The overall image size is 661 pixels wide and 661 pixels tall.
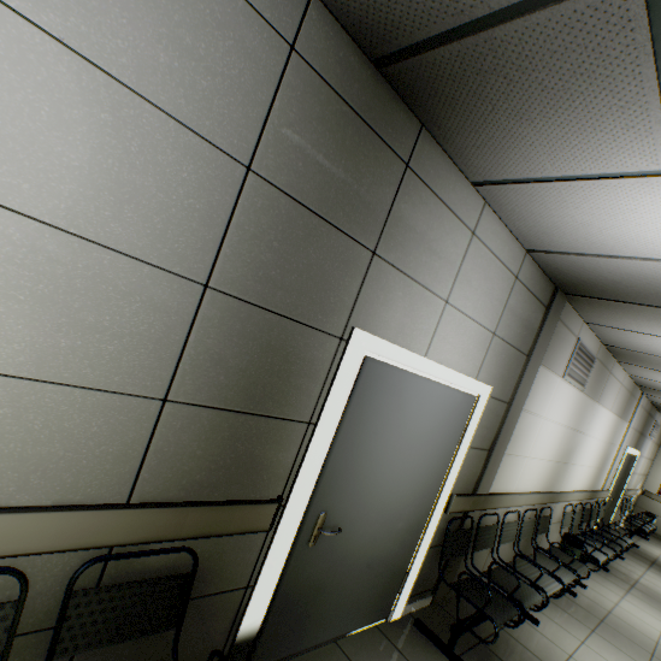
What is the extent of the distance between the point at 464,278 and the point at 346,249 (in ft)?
3.72

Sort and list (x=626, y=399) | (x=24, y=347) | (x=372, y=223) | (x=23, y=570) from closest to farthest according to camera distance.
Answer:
(x=24, y=347) → (x=23, y=570) → (x=372, y=223) → (x=626, y=399)

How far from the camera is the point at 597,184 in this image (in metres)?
2.04

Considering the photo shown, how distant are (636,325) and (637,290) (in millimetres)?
1092

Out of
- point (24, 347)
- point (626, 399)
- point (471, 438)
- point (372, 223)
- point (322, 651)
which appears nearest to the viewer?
point (24, 347)

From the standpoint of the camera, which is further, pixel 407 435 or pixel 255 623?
pixel 407 435

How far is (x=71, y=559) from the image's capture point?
1402 mm

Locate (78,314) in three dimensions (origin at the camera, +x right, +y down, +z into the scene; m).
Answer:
(-0.84, -0.05, 1.25)

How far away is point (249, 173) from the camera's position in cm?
154

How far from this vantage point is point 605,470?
300 inches

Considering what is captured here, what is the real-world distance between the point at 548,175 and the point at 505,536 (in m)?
4.01

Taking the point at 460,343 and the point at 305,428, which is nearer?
the point at 305,428

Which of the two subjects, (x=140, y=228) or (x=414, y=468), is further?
(x=414, y=468)

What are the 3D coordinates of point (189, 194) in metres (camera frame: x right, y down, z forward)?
(-0.51, -0.49, 1.41)

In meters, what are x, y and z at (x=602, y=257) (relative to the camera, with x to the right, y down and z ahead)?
(1.90, -0.50, 2.81)

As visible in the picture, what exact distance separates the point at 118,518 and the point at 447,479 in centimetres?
262

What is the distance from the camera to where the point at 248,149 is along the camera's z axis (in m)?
1.52

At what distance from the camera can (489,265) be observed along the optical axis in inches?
114

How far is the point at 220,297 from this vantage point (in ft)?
5.16

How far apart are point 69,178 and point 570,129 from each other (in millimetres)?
1950

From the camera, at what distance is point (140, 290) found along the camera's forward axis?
1.36 meters

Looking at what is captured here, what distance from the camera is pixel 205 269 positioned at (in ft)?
4.94

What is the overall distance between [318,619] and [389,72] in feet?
10.6
